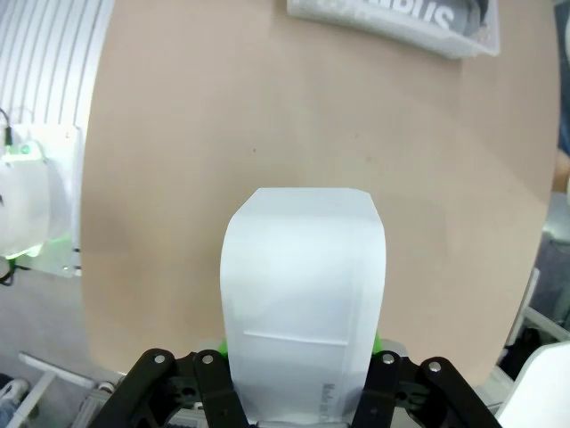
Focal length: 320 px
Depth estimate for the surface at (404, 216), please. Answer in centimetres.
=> 31.4 cm.
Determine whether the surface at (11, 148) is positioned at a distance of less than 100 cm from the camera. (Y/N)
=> Y.
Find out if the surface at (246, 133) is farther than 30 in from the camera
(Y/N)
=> N.
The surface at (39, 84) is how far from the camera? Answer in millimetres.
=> 430 mm.
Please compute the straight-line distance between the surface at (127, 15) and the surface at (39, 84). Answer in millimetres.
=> 305 mm.
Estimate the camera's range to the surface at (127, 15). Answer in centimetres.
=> 28.0 cm.
